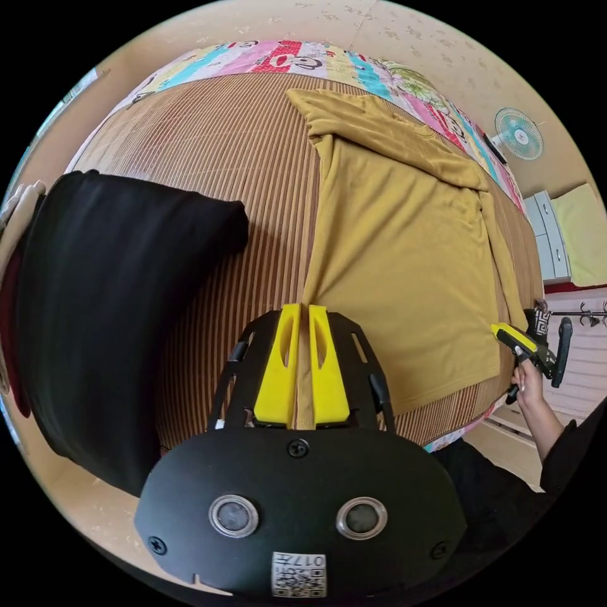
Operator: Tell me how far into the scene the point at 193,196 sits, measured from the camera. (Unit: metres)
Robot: 0.117 m
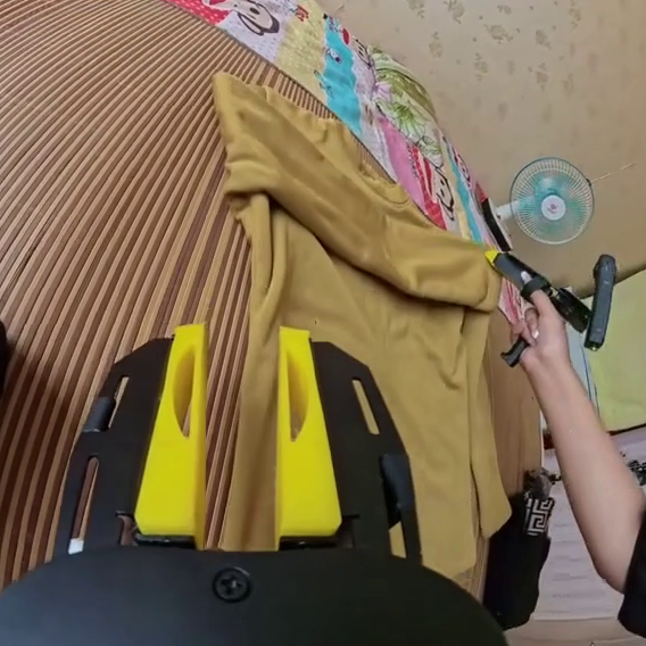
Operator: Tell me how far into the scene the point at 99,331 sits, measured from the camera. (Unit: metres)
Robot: 0.149 m
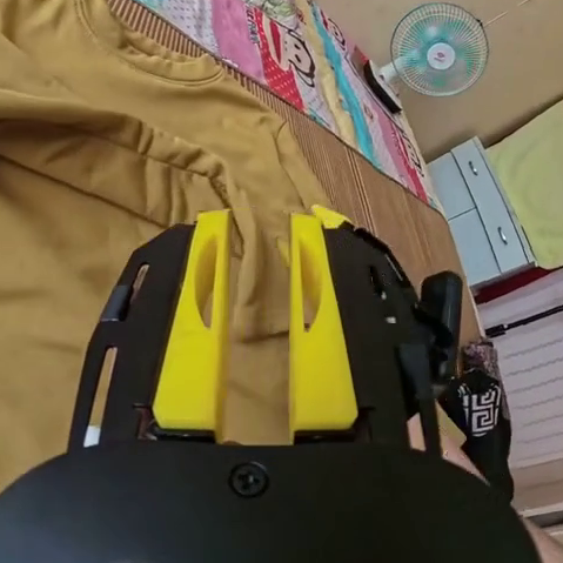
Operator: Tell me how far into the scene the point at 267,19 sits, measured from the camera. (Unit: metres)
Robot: 0.584 m
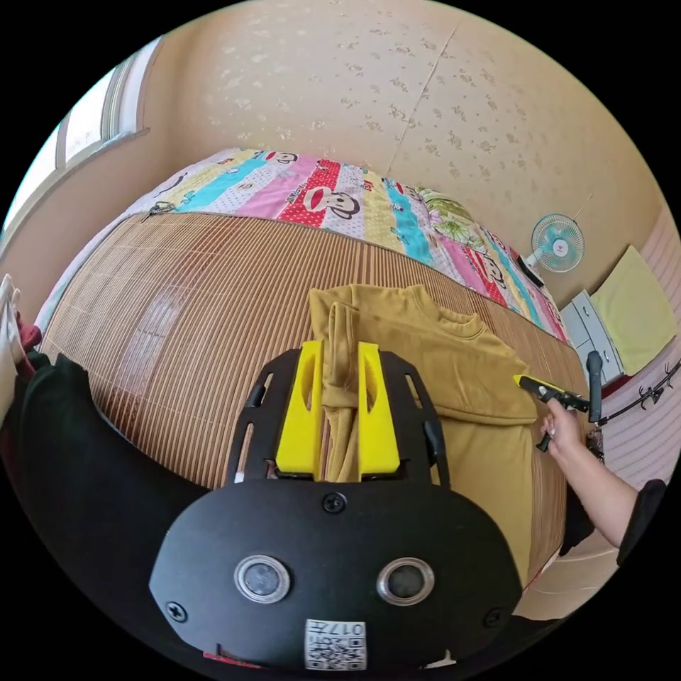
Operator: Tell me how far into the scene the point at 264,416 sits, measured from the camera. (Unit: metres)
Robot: 0.076 m
